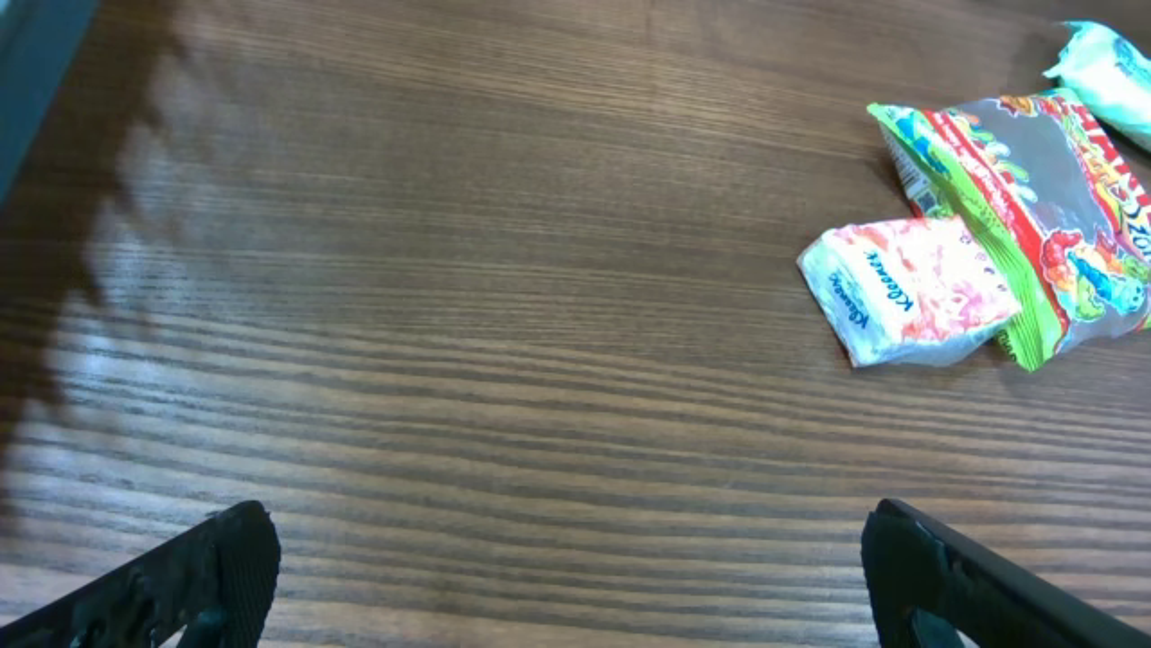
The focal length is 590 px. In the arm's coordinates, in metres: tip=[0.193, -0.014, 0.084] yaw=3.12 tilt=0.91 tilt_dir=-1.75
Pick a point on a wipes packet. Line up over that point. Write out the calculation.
Wipes packet: pixel (1105, 69)
Spot straight below the gripper: (510, 562)
Error right in the picture ≈ 0.320 m
Error up in the picture ≈ 0.263 m
Picture right, in the arm's axes = (cos(yaw), sin(yaw)) = (cos(3.12), sin(3.12)) = (-1.000, 0.022)
Picture up, in the arm's axes = (-sin(yaw), cos(yaw)) = (-0.022, -1.000)
Move = error right × picture right + error up × picture up = 0.320 × (-1.000, 0.022) + 0.263 × (-0.022, -1.000) = (-0.326, -0.256) m
Target = tip + move = (0.193, -0.014) + (-0.326, -0.256) = (-0.133, -0.270) m
Length of the move = √((-0.326)² + (-0.256)²) = 0.415 m
Lined up to begin with (within 0.02 m)? 0.415 ≥ 0.02, so no
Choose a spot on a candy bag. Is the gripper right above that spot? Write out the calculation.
Candy bag: pixel (1009, 161)
Spot straight below the gripper: (510, 562)
Error right in the picture ≈ 0.206 m
Error up in the picture ≈ 0.164 m
Picture right, in the arm's axes = (cos(yaw), sin(yaw)) = (cos(3.12), sin(3.12)) = (-1.000, 0.022)
Picture up, in the arm's axes = (-sin(yaw), cos(yaw)) = (-0.022, -1.000)
Move = error right × picture right + error up × picture up = 0.206 × (-1.000, 0.022) + 0.164 × (-0.022, -1.000) = (-0.210, -0.159) m
Target = tip + move = (0.193, -0.014) + (-0.210, -0.159) = (-0.017, -0.173) m
Length of the move = √((-0.210)² + (-0.159)²) = 0.263 m
Lined up (within 0.02 m)? 0.263 ≥ 0.02, so no
